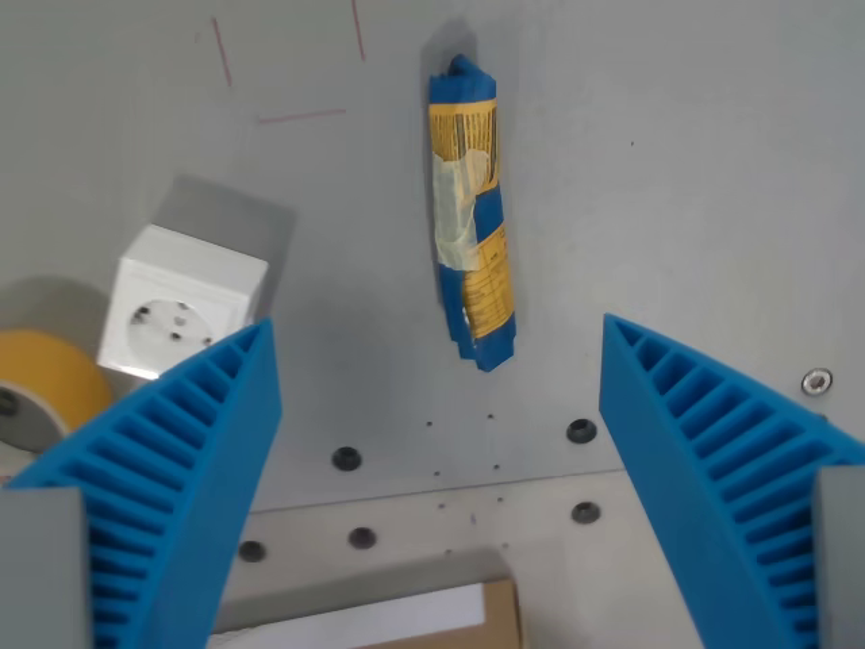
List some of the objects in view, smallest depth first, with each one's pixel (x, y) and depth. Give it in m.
- white power socket: [175, 295], 0.390 m
- blue yellow wrapped package: [477, 300], 0.408 m
- yellow tape roll: [49, 388], 0.420 m

